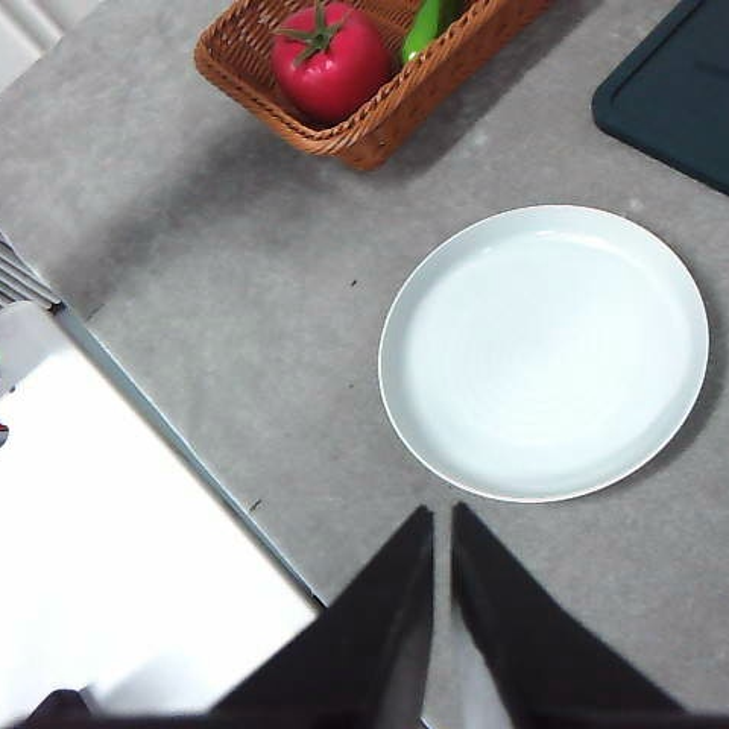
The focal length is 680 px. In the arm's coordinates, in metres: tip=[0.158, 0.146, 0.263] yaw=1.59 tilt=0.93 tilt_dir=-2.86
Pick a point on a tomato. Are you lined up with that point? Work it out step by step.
Tomato: pixel (330, 56)
Going straight down, the gripper lands at: (599, 666)
Offset right in the picture ≈ -0.135 m
Offset up in the picture ≈ 0.383 m
Picture right, in the arm's axes = (cos(yaw), sin(yaw)) = (cos(1.59), sin(1.59)) = (-0.019, 1.000)
Picture up, in the arm's axes = (-sin(yaw), cos(yaw)) = (-1.000, -0.019)
Move = offset right * picture right + offset up * picture up = -0.135 * (-0.019, 1.000) + 0.383 * (-1.000, -0.019) = (-0.380, -0.142) m
New position = tip + move = (0.158, 0.146) + (-0.380, -0.142) = (-0.222, 0.004) m
Distance to move = sqrt((-0.380)^2 + (-0.142)^2) = 0.406 m
Lined up (within 0.02 m)? 0.406 >= 0.02, so no
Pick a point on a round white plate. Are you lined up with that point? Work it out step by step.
Round white plate: pixel (545, 340)
Going straight down, the gripper lands at: (599, 666)
Offset right in the picture ≈ -0.011 m
Offset up in the picture ≈ 0.173 m
Picture right, in the arm's axes = (cos(yaw), sin(yaw)) = (cos(1.59), sin(1.59)) = (-0.019, 1.000)
Picture up, in the arm's axes = (-sin(yaw), cos(yaw)) = (-1.000, -0.019)
Move = offset right * picture right + offset up * picture up = -0.011 * (-0.019, 1.000) + 0.173 * (-1.000, -0.019) = (-0.173, -0.014) m
New position = tip + move = (0.158, 0.146) + (-0.173, -0.014) = (-0.015, 0.132) m
Distance to move = sqrt((-0.173)^2 + (-0.014)^2) = 0.174 m
Lined up (within 0.02 m)? 0.174 >= 0.02, so no
